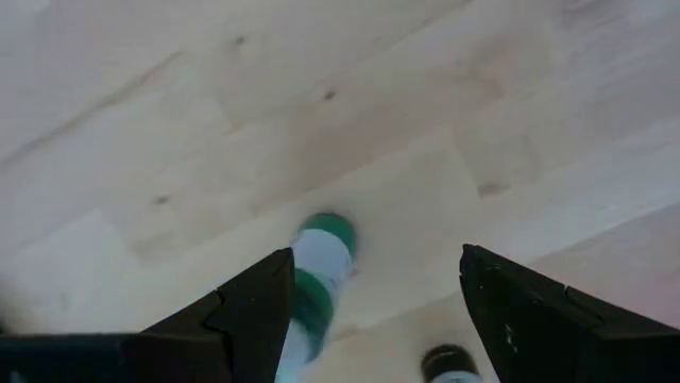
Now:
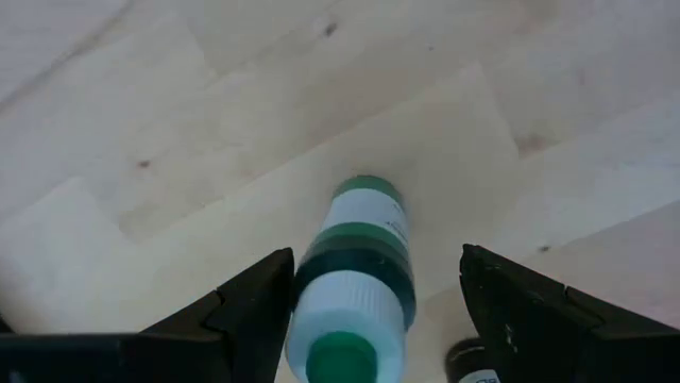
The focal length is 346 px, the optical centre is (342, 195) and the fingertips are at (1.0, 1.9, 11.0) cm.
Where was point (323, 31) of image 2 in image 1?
[323, 97]
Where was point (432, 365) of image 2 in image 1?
[411, 368]
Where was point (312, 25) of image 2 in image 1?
[315, 91]
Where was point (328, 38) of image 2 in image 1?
[328, 103]
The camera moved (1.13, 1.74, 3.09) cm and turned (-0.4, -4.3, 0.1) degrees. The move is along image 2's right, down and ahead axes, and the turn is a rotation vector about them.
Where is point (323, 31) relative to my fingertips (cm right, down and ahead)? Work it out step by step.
In image 1: (323, 97)
Lens distortion: small
Without the rotation = (323, 97) rotated by (0.4, 4.3, -0.1) degrees = (349, 95)
Disparity in y = 95 - 31 = 64 px
Pixels from centre = 95 - 195 = -100 px
Depth = (focal length · move down - pixels from centre · move ahead) / disparity = (346 · 1.74 - (-100) · 3.09) / 64 = (602.04 - (-309)) / 64 = 911.04 / 64 = 14.2 cm
Right of the camera = (x - centre x) · depth / focal length = (323 - 342) · 14.2 / 346 = -0.8 cm
Down from the camera = (y - centre y) · depth / focal length = (31 - 195) · 14.2 / 346 = -6.7 cm
Offset = (right, down, depth) - fingertips = (-0.8, -6.7, 14.2) - (1.0, 1.9, 11.0) = (-1.8, -8.6, 3.2) cm
Would closing now pinch that exact spot? no
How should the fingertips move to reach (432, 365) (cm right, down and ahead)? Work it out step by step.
In image 1: (411, 368)
Lens distortion: small
Without the rotation = (411, 368) rotated by (0.4, 4.3, -0.1) degrees = (438, 368)
Disparity in x = 438 - 432 = 6 px, too small to triangulate
Estimated depth ≈ 18.7 cm
Right of the camera = (x - centre x) · depth / focal length = (432 - 342) · 18.7 / 346 = 4.9 cm
Down from the camera = (y - centre y) · depth / focal length = (365 - 195) · 18.7 / 346 = 9.2 cm
Offset = (right, down, depth) - fingertips = (4.9, 9.2, 18.7) - (1.0, 1.9, 11.0) = (3.9, 7.3, 7.7) cm
Would closing now pinch that exact spot? no
